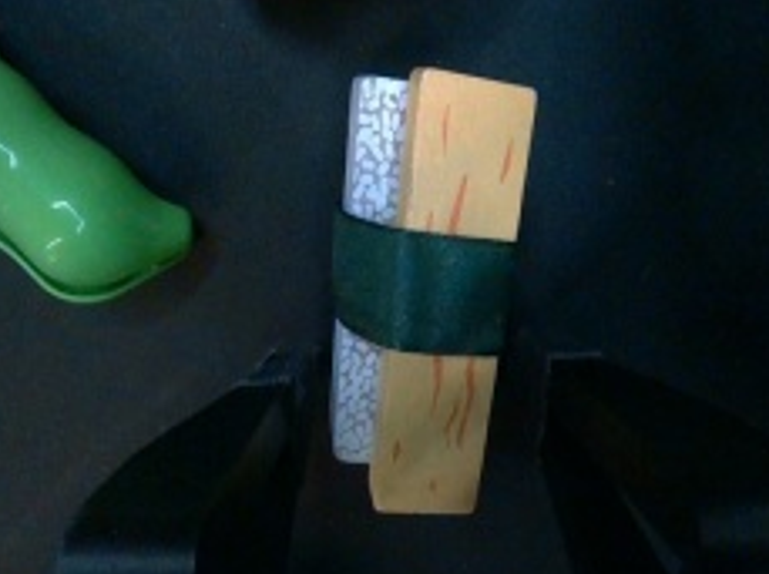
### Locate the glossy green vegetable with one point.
(48, 182)

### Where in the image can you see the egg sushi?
(431, 283)

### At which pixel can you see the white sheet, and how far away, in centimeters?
The camera can't see the white sheet from here.

